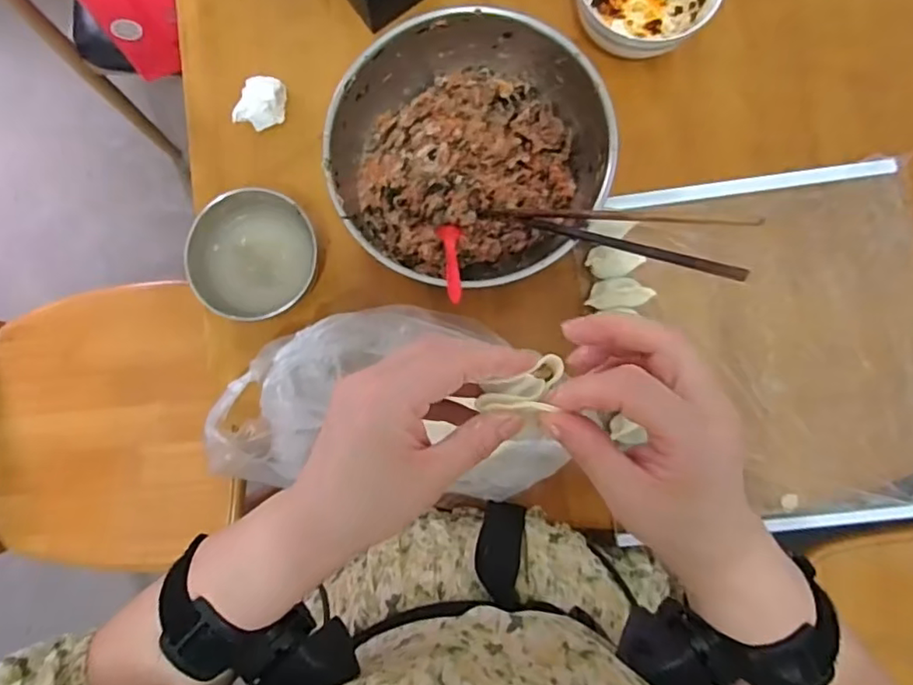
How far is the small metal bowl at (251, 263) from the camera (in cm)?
55.8
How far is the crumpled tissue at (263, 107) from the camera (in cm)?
58.2
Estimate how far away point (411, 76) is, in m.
0.483
